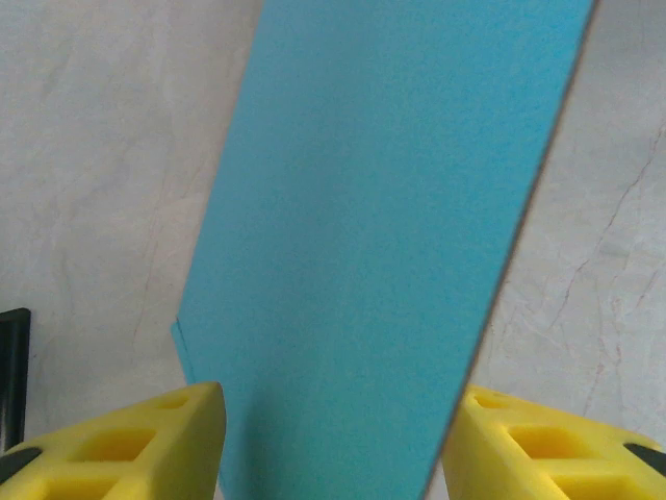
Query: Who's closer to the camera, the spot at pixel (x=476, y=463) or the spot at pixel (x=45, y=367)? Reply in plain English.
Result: The spot at pixel (x=476, y=463) sits closer.
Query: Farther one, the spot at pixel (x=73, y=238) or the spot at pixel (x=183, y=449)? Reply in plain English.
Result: I'd go with the spot at pixel (x=73, y=238).
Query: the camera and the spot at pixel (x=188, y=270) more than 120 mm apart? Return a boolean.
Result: true
